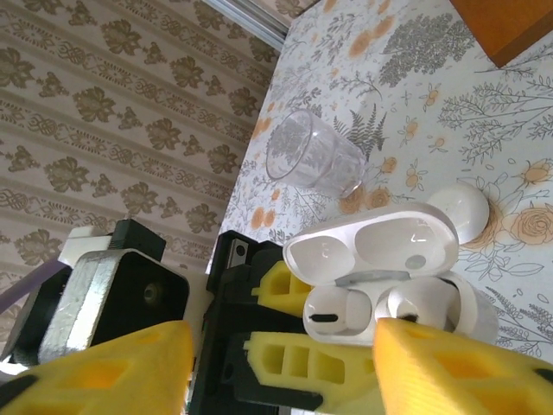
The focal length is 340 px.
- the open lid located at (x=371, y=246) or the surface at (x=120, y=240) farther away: The surface at (x=120, y=240).
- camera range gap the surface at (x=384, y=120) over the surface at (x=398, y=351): 30.9 centimetres.
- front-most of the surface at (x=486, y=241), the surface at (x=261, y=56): The surface at (x=486, y=241).
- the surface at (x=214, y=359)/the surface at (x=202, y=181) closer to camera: The surface at (x=214, y=359).
